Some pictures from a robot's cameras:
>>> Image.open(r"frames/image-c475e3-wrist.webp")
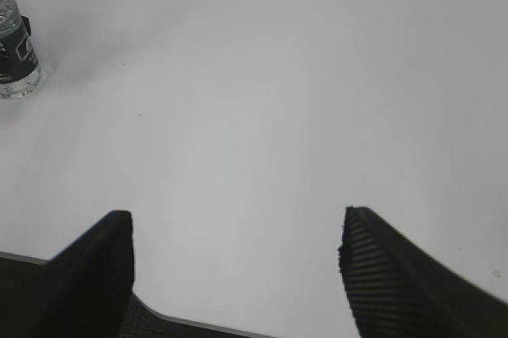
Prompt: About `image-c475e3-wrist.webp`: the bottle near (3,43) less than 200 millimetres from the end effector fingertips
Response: No.

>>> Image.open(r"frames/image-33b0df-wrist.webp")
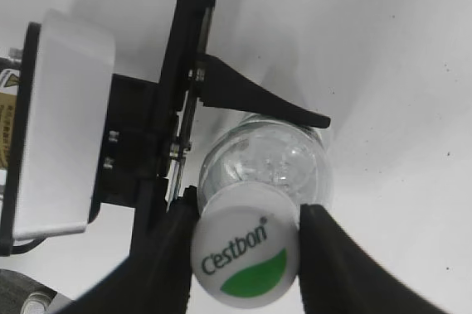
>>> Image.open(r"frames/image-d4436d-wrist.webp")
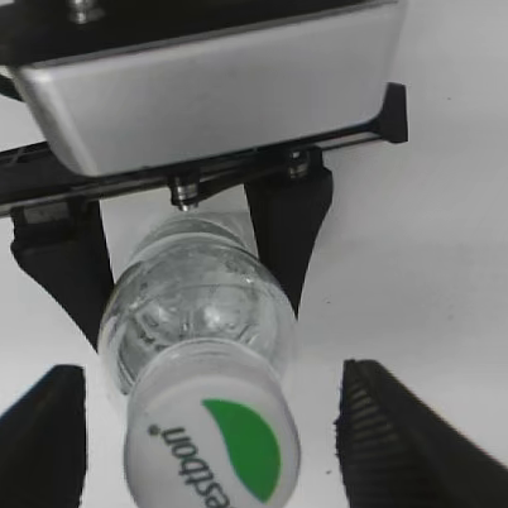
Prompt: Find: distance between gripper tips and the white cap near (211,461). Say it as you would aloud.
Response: Seventeen millimetres.

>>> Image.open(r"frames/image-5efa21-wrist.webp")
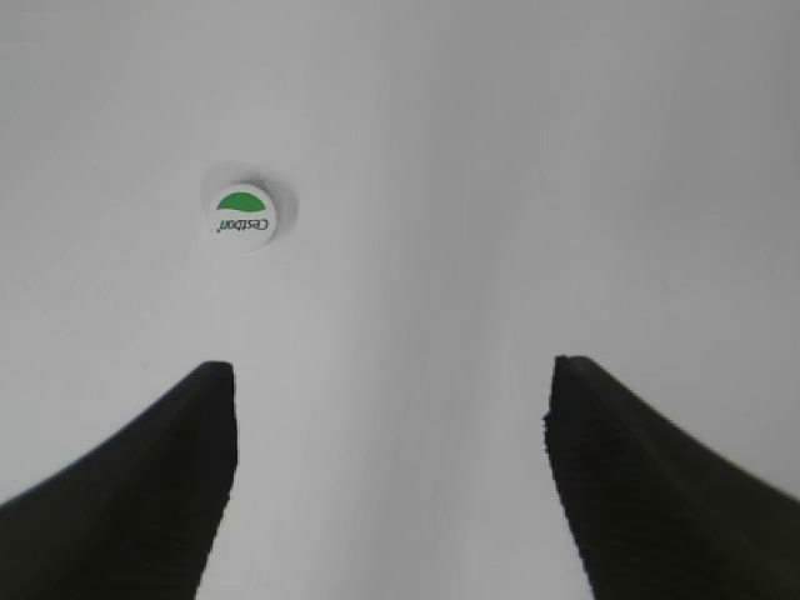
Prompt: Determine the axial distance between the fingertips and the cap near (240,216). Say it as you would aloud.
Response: One hundred sixty-eight millimetres.

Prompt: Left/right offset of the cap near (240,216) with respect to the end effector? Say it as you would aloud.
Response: Sixty-eight millimetres left.

